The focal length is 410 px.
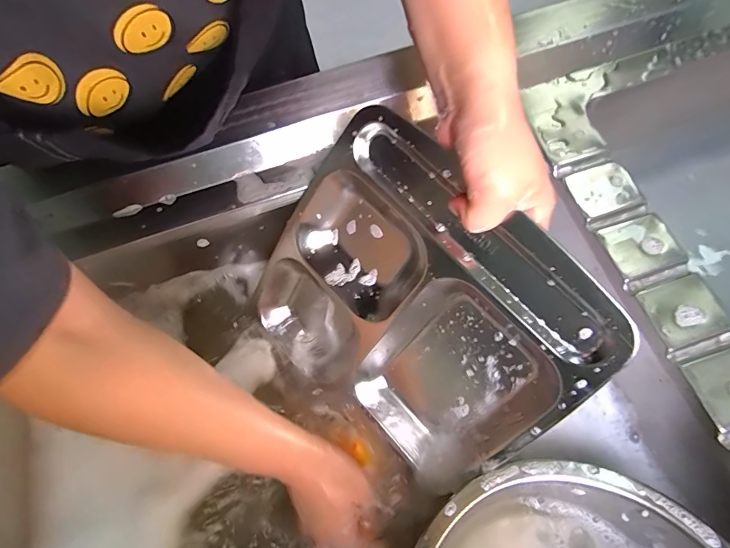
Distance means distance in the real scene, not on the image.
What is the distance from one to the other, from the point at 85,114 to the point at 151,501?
0.304m

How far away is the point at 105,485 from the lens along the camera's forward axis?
342 mm

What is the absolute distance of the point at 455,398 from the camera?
0.348 m

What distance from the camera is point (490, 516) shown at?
0.374 m

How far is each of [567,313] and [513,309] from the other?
3.3 cm

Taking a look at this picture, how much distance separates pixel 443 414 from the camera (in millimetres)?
360

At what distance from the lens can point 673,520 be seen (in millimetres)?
288

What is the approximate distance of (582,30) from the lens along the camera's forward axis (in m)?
0.377

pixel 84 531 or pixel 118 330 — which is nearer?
pixel 118 330

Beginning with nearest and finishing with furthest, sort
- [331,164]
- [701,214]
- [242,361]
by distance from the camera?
[331,164] < [242,361] < [701,214]

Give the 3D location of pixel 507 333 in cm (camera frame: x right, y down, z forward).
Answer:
(10.4, 4.4, 30.0)

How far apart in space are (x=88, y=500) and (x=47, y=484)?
1.45 inches

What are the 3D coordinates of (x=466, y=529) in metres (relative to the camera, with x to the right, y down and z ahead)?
(0.093, 0.233, 0.373)

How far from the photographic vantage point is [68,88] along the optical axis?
19.3 cm

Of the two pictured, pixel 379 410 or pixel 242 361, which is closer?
pixel 379 410

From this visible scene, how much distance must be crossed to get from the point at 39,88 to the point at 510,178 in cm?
23.9

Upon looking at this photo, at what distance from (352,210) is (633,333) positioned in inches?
8.70

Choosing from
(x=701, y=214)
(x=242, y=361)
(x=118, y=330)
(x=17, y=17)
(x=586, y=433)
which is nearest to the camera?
(x=17, y=17)

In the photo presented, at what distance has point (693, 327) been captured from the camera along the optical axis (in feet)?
0.938

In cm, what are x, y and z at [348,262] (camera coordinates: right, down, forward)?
(-1.5, -1.1, 36.9)

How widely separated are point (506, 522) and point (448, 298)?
0.222 meters

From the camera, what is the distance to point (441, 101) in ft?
0.889

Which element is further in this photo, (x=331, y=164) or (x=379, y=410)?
(x=379, y=410)
